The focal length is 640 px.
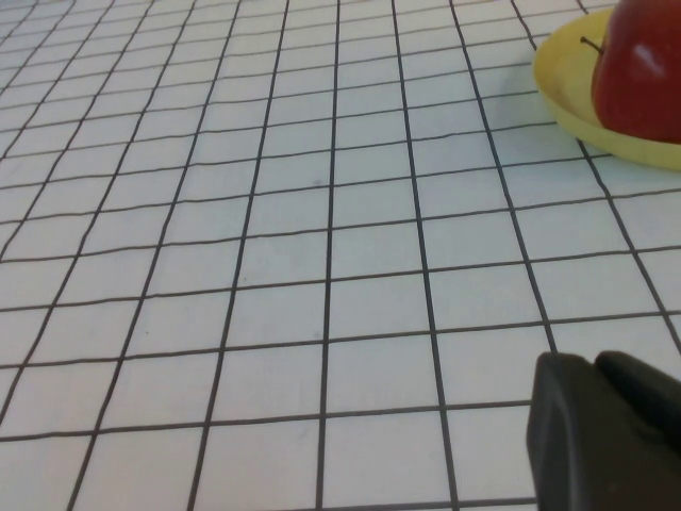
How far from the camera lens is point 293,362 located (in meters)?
0.289

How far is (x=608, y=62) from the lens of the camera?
0.349 metres

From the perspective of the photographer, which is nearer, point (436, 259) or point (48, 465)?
point (48, 465)

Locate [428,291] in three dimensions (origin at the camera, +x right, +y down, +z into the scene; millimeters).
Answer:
(44, 10, 309)

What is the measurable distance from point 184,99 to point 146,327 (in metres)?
0.235

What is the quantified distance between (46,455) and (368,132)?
26.5 cm

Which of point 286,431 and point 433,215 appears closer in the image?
point 286,431

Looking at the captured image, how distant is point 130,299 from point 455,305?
16.6cm

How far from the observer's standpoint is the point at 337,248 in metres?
0.341

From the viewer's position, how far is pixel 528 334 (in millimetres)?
281

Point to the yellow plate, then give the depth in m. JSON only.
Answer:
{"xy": [575, 105], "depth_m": 0.401}

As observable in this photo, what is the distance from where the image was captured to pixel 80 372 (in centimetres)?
30.3

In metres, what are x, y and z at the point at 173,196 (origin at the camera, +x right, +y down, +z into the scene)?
(-0.100, -0.045, 0.399)

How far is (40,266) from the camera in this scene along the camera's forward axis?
1.200ft

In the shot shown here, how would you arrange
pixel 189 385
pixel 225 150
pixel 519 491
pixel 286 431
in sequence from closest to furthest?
pixel 519 491
pixel 286 431
pixel 189 385
pixel 225 150

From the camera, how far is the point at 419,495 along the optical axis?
0.236 m

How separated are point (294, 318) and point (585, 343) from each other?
5.12 inches

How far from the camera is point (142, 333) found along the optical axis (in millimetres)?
316
